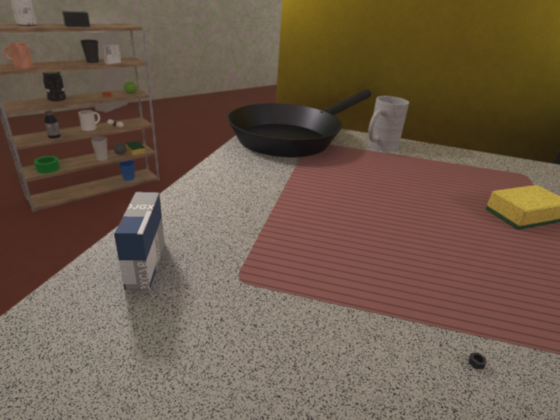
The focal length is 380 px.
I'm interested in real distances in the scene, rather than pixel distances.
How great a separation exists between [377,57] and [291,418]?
886mm

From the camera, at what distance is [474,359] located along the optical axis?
0.359 meters

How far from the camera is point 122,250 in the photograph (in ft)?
1.242

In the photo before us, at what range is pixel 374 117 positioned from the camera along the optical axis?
757mm

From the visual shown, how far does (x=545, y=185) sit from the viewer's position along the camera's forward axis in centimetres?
71.1

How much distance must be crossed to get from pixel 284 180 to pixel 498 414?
440 mm

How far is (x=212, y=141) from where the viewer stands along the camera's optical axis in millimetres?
2880

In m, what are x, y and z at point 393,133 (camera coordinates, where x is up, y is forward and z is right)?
(0.158, 0.790, 0.234)

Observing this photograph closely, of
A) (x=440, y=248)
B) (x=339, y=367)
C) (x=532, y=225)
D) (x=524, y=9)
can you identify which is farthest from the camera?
(x=524, y=9)

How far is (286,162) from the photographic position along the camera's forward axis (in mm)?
720

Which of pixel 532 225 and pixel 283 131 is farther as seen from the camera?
pixel 283 131

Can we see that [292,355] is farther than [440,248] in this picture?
No

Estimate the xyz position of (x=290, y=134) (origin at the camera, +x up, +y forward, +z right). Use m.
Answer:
(0.165, 0.841, 0.024)

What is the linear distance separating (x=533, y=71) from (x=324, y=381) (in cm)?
89.5

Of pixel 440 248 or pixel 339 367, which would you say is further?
pixel 440 248

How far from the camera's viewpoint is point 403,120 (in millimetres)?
787

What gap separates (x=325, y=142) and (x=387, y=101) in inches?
7.33

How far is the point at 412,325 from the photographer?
38.9 centimetres

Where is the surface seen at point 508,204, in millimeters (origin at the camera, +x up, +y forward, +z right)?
(9, 573, 341)

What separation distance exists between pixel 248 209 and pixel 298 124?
39.7cm

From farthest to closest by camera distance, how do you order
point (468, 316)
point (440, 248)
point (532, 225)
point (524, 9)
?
point (524, 9), point (532, 225), point (440, 248), point (468, 316)

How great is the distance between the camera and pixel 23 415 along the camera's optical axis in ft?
0.938

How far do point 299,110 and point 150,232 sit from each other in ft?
1.917
